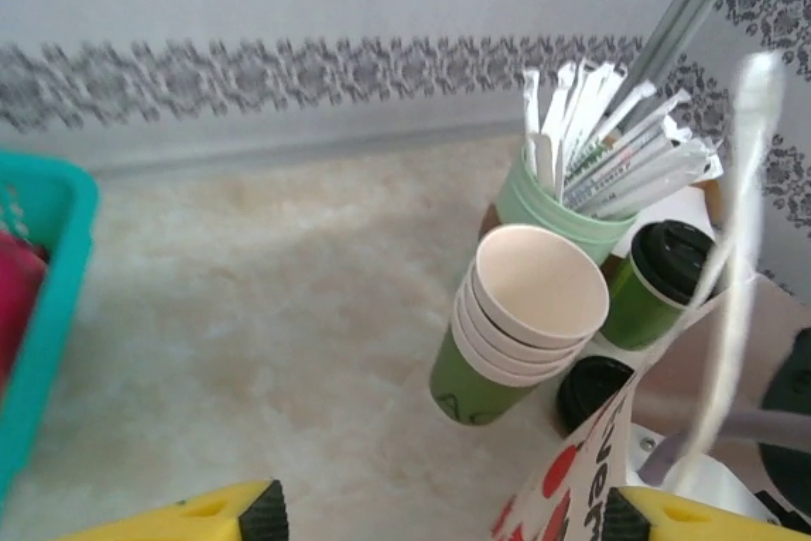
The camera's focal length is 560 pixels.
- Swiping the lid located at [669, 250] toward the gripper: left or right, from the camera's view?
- left
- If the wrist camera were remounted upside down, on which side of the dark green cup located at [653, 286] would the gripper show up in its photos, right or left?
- right
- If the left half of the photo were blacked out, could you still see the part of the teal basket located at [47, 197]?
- no
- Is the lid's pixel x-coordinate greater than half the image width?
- yes
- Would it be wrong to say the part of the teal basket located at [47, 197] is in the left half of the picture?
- no
